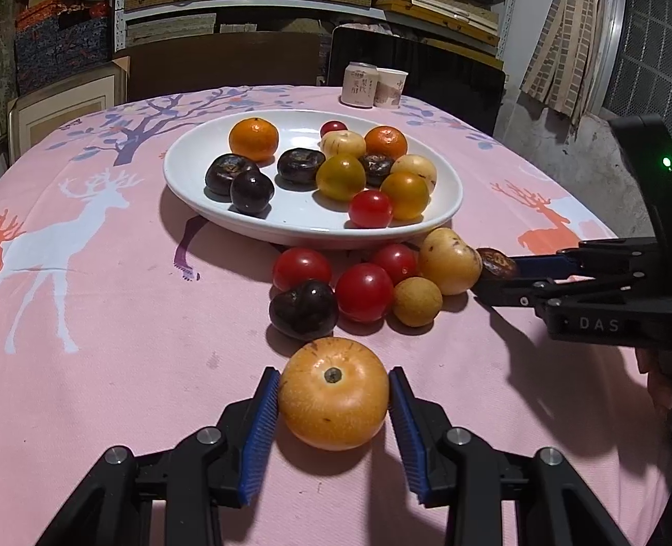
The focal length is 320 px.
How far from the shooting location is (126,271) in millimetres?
171

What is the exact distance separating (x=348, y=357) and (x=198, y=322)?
8.8cm

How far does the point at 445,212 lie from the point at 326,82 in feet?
4.21

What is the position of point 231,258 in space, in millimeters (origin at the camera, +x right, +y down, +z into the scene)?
(-66, -10, 194)

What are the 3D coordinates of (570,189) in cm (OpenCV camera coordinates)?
(117.1, -44.3, 123.7)

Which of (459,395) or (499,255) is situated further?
(499,255)

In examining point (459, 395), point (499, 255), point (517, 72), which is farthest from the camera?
point (517, 72)

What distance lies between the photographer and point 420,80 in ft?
4.20

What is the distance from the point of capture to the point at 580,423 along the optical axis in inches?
5.13

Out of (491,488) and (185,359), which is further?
(185,359)

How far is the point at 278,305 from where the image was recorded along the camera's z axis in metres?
0.14

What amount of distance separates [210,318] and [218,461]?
101 millimetres

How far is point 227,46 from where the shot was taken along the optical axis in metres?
1.02

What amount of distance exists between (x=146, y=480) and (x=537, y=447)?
0.560 ft

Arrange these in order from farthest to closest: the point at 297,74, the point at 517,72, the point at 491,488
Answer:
the point at 517,72 > the point at 297,74 > the point at 491,488

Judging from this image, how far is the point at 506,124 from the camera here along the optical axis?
1.53 metres

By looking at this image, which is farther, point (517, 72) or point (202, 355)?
point (517, 72)

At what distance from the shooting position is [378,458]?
11.5 centimetres

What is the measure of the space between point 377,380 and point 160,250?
16.6 centimetres

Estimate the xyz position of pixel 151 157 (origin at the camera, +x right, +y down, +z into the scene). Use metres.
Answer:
(-0.205, -0.133, 0.297)

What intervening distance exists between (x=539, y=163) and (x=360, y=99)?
136.8cm

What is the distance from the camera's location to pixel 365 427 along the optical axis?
0.10 meters

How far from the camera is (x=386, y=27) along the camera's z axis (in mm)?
1198
